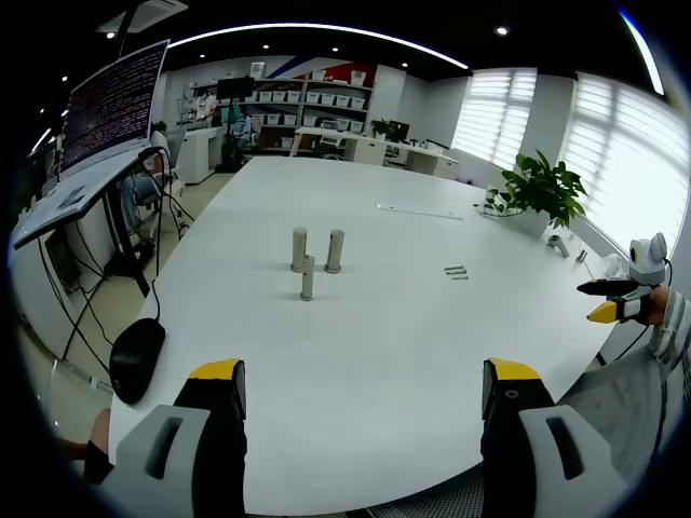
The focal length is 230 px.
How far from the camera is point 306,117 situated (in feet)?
13.40

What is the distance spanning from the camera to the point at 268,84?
3.52 m

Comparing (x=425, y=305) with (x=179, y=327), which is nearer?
(x=179, y=327)

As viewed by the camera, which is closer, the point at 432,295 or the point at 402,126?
the point at 432,295

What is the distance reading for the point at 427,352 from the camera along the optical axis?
0.25 m

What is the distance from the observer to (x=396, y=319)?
28.9 centimetres

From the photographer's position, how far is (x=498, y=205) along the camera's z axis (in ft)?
2.44

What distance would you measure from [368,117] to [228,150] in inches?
122.56

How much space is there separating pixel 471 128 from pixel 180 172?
15.186 feet

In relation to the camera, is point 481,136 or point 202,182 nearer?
point 202,182

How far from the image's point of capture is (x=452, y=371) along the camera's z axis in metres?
0.23

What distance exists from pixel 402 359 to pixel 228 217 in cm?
42.7

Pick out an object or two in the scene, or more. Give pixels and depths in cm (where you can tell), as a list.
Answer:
- black mouse (136, 357)
- metal pins (308, 264): 25.7 cm

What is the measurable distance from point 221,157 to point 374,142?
245.7 centimetres

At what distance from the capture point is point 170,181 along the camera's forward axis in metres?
1.27

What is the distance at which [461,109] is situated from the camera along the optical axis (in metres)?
3.31

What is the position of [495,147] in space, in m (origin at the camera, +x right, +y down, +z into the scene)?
(2.063, -1.783, 2.721)

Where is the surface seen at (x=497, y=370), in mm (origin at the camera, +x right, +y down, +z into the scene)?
(65, 51, 86)
